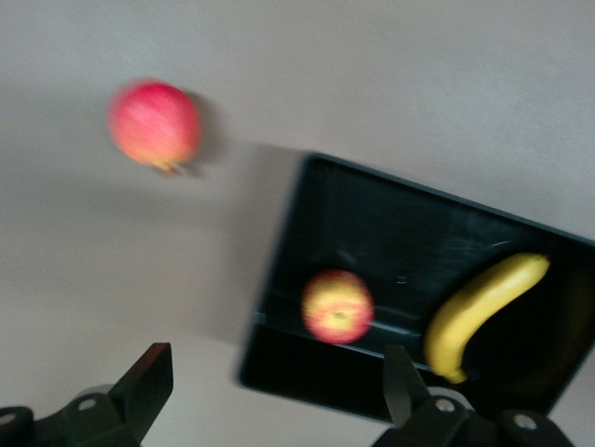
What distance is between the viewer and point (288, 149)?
1.266 feet

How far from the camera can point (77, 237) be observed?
0.422 meters

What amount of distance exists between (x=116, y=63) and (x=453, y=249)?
414 mm

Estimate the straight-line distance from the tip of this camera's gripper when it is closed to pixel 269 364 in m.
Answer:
0.258

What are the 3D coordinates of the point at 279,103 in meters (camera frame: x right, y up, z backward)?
(-0.022, 0.128, -0.372)

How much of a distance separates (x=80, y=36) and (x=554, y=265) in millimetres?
563

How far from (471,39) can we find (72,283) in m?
0.523

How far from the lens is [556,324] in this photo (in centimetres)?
39.4

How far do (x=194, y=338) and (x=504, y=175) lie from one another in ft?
1.367

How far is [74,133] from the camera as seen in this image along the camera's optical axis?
0.384 m

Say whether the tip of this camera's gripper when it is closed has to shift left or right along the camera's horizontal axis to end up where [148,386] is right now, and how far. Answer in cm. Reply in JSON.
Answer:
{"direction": "left", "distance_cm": 4.4}

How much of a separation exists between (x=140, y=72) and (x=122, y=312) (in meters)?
0.286

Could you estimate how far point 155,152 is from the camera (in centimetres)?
32.2

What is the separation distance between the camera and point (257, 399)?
0.495 meters

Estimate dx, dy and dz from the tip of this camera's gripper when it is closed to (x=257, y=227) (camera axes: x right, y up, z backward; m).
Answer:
(-0.038, 0.062, -0.250)

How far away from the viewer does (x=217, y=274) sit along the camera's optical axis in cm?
43.4

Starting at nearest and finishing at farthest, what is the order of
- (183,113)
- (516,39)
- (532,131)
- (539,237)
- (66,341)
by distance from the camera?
(183,113) < (516,39) < (532,131) < (539,237) < (66,341)

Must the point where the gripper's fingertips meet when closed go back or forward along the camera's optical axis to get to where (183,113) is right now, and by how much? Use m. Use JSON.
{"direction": "forward", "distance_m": 0.159}

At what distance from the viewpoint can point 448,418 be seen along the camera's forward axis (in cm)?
9.8

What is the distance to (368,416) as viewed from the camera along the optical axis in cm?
37.6

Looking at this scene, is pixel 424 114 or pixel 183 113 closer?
pixel 183 113

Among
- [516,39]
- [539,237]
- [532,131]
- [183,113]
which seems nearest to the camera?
[183,113]

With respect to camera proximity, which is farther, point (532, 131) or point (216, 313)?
point (216, 313)

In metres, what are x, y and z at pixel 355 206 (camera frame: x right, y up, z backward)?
(0.062, 0.024, -0.403)

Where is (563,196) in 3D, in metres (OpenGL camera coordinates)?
(0.292, 0.034, -0.396)

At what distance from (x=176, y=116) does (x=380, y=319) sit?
0.327m

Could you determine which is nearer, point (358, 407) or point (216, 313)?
point (358, 407)
